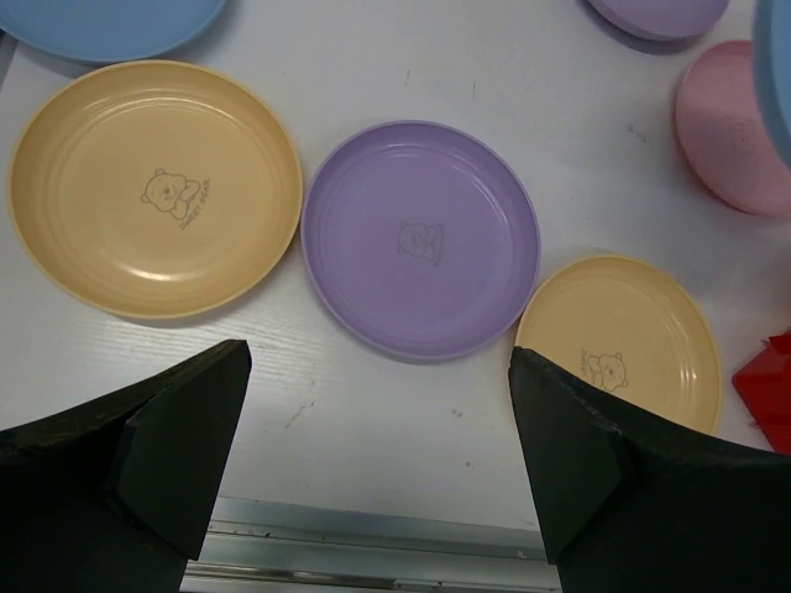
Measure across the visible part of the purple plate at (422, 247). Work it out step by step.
Actual size ~ 20.3 cm
Opposite edges: (365, 130), (475, 349)
Size in the image = sqrt((475 - 365)**2 + (349 - 130)**2) = 245 px
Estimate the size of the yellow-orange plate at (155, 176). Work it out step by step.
Actual size ~ 20.2 cm
Opposite edges: (8, 189), (302, 189)
Size in the image = 302 - 8 = 294 px
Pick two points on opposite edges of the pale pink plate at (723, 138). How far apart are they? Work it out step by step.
Actual size ~ 17.8 cm
Opposite edges: (703, 54), (752, 213)
Size in the image = sqrt((752 - 703)**2 + (213 - 54)**2) = 166 px
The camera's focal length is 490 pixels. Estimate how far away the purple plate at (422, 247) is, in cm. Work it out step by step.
Distance from the camera = focal length * actual size / size in the image = 490 * 20.3 / 245 = 40.6 cm
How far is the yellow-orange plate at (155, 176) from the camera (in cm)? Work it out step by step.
Distance from the camera = focal length * actual size / size in the image = 490 * 20.2 / 294 = 33.7 cm
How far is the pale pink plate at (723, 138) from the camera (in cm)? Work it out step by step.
Distance from the camera = focal length * actual size / size in the image = 490 * 17.8 / 166 = 52.5 cm
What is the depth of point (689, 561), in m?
0.062
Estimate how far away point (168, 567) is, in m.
0.101
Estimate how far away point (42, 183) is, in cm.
34.8
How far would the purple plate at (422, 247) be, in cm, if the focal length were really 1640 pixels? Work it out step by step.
Distance from the camera = focal length * actual size / size in the image = 1640 * 20.3 / 245 = 135.9 cm
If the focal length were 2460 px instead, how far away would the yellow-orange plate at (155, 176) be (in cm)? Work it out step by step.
Distance from the camera = focal length * actual size / size in the image = 2460 * 20.2 / 294 = 169.0 cm
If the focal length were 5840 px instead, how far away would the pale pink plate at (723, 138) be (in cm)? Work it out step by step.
Distance from the camera = focal length * actual size / size in the image = 5840 * 17.8 / 166 = 626.2 cm
